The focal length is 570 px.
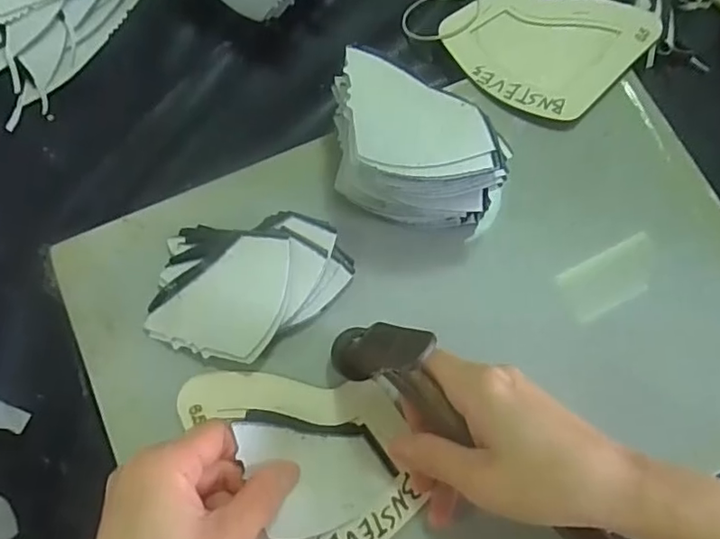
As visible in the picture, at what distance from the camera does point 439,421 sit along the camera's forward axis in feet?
0.959

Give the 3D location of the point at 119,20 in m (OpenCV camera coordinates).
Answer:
(-0.179, -0.186, 0.426)

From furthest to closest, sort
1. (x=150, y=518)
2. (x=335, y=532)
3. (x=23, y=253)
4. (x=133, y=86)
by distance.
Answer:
(x=133, y=86), (x=23, y=253), (x=335, y=532), (x=150, y=518)

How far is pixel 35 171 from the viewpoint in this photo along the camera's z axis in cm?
38.8

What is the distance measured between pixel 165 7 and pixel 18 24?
0.333 feet

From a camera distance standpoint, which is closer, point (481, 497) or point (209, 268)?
point (481, 497)

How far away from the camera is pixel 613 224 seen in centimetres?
37.4

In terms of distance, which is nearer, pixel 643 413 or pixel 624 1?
pixel 643 413

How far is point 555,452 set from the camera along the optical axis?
0.853ft

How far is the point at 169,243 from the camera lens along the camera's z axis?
0.354 metres

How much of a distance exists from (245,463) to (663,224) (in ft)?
0.974

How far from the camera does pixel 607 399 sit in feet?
1.122

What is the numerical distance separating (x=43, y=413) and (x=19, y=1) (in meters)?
0.287

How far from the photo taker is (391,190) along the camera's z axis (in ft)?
1.034

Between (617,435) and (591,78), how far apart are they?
235 mm

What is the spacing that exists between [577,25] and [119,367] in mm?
383

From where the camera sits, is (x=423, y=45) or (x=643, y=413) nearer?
(x=643, y=413)

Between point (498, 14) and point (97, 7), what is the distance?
0.291 meters

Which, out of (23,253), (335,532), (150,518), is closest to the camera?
(150,518)

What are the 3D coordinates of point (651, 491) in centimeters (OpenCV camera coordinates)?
(12.8, 9.7, 24.9)

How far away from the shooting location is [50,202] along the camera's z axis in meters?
0.381

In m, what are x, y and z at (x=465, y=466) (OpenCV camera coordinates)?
(0.050, 0.093, 0.271)

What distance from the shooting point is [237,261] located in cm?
33.4
